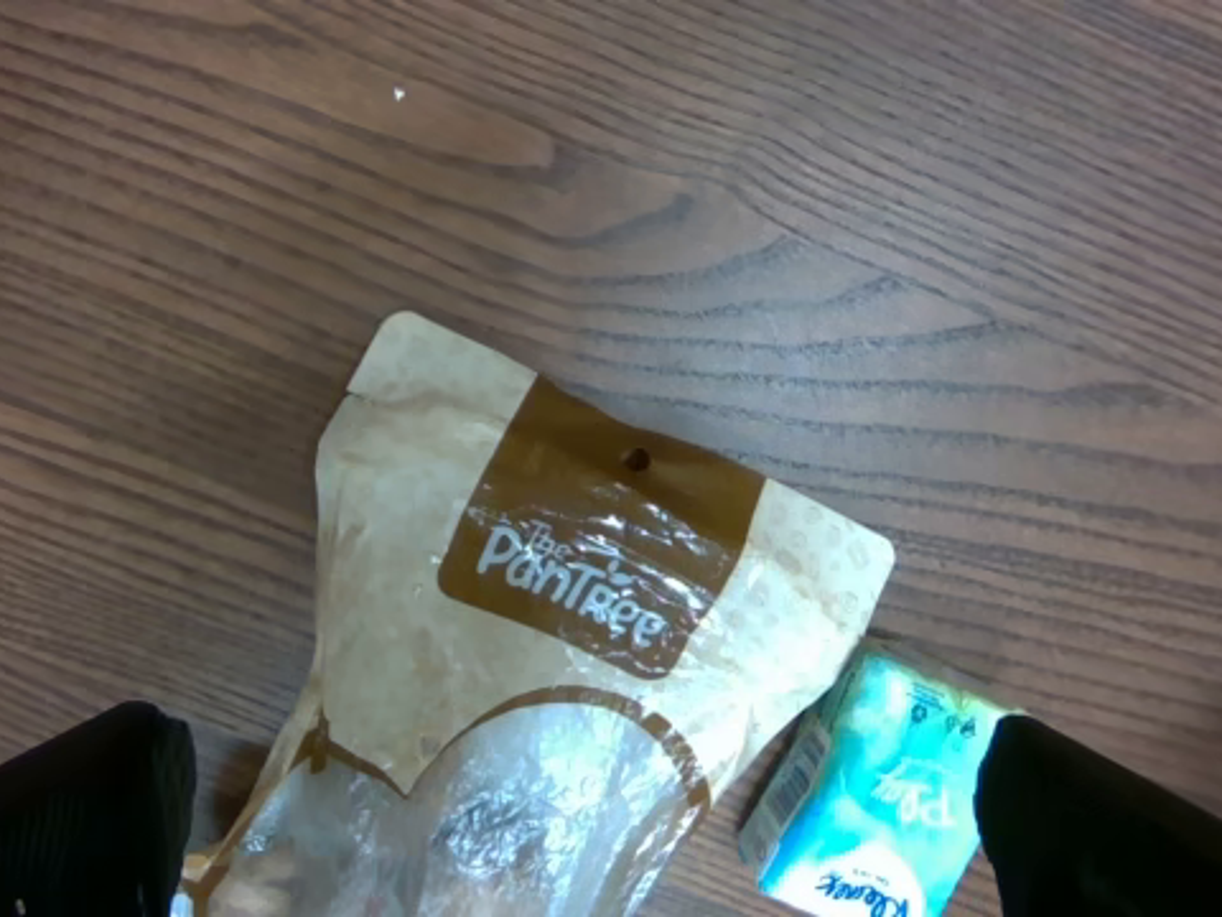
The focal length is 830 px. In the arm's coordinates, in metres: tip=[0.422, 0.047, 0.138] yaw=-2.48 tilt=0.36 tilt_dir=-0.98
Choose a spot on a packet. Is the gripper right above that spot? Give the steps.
Packet: at (594, 599)
Going straight down, the gripper lands at: (561, 545)
Error right in the picture ≈ 0.010 m
Error up in the picture ≈ -0.015 m
Picture right, in the arm's axes = (cos(yaw), sin(yaw)) = (cos(-2.48), sin(-2.48)) = (-0.789, -0.614)
Picture up, in the arm's axes = (-sin(yaw), cos(yaw)) = (0.614, -0.789)
Move = error right · picture right + error up · picture up = 0.010 · (-0.789, -0.614) + (-0.015) · (0.614, -0.789) = (-0.017, 0.006) m
Target = tip + move = (0.422, 0.047) + (-0.017, 0.006) = (0.405, 0.053) m
Distance to move = √((-0.017)² + 0.006²) = 0.018 m
Lined up (within 0.02 m)? 0.018 < 0.02, so yes
